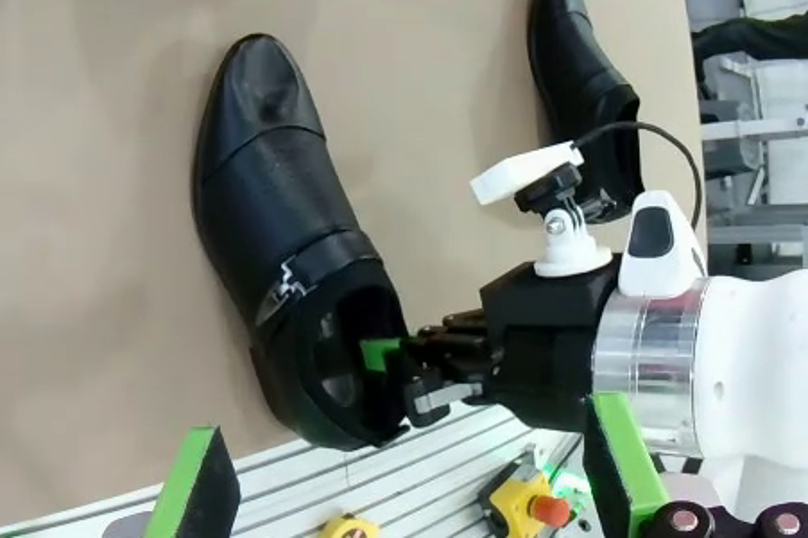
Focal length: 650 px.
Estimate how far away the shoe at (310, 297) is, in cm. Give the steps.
Actual size ≈ 25.0 cm
Edges: (218, 74), (371, 443)
Size in the image = sqrt((371 - 218)^2 + (443 - 74)^2) = 399 px
Depth = focal length * actual size / size in the image = 650 * 25.0 / 399 = 40.7 cm
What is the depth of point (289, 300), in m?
0.373
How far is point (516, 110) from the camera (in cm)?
61.9
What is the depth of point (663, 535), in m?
0.091
